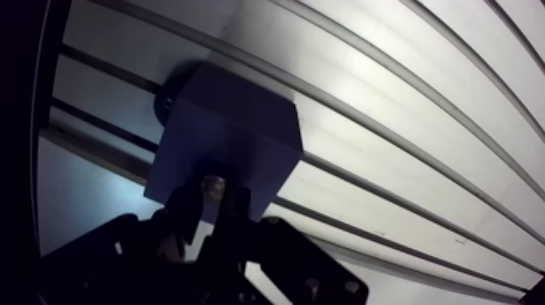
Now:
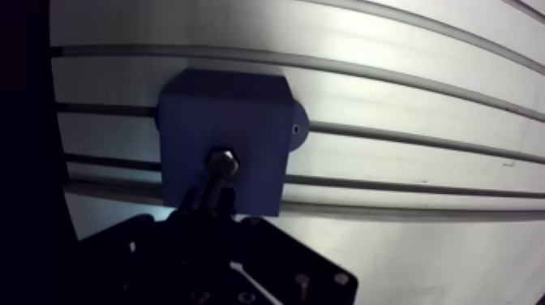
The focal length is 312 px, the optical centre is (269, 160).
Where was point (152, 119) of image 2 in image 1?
[153, 96]
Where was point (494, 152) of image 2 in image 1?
[452, 227]
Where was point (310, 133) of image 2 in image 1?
[300, 162]
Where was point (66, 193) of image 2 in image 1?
[41, 137]
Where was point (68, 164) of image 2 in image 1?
[51, 108]
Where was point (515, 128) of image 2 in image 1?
[478, 213]
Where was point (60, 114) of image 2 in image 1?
[61, 56]
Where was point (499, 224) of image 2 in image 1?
[434, 289]
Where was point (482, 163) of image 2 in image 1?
[439, 234]
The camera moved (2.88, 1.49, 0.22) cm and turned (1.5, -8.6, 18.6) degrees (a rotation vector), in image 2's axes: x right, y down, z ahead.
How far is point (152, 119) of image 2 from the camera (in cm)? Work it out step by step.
Match in image 1: (153, 96)
Lens distortion: too large to triangulate
Estimated depth ≈ 23.7 cm
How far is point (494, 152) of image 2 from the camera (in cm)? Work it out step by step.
Match in image 1: (452, 227)
Lens distortion: too large to triangulate
Estimated depth ≈ 26.5 cm
